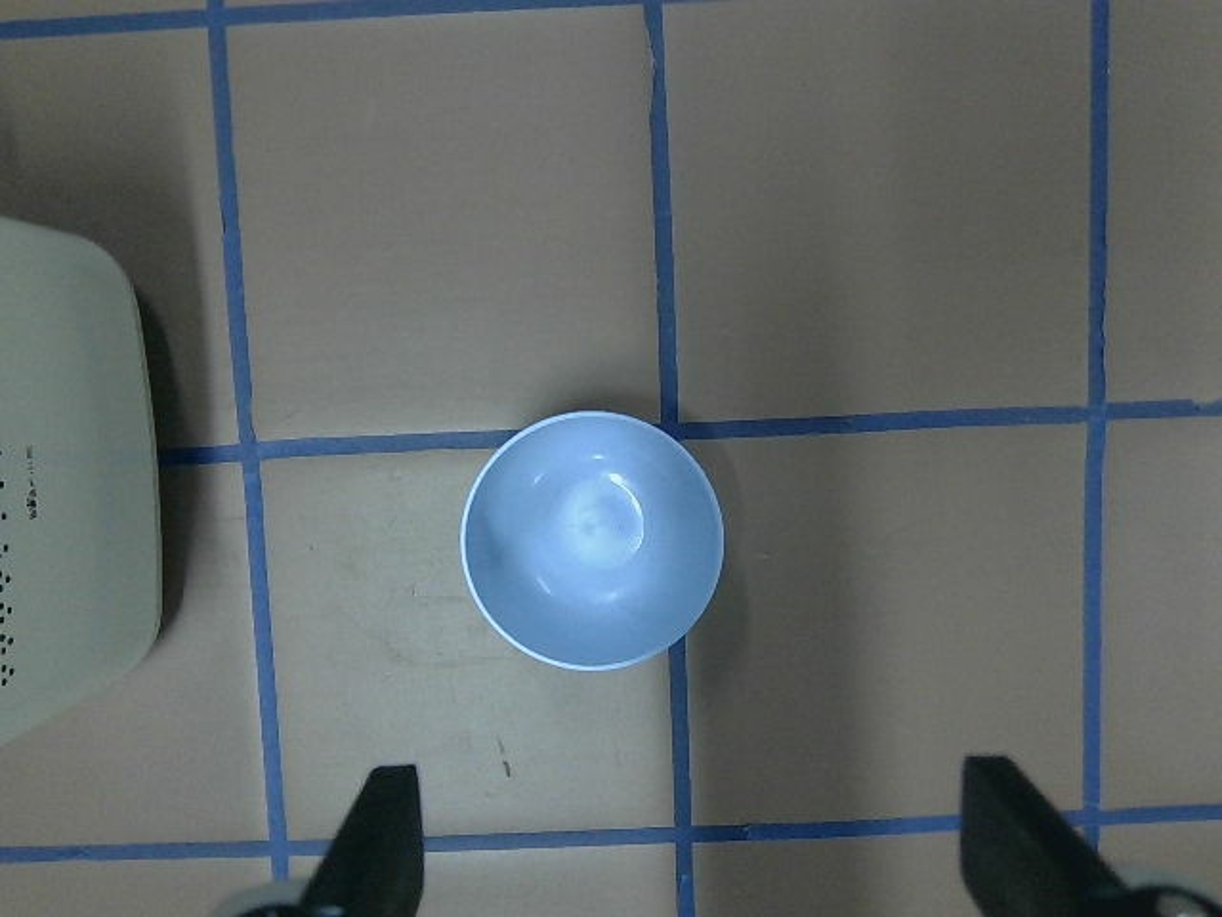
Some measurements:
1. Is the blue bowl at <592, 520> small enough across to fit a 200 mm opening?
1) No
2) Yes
2) Yes
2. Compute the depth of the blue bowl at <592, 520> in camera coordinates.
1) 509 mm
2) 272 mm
1) 509 mm
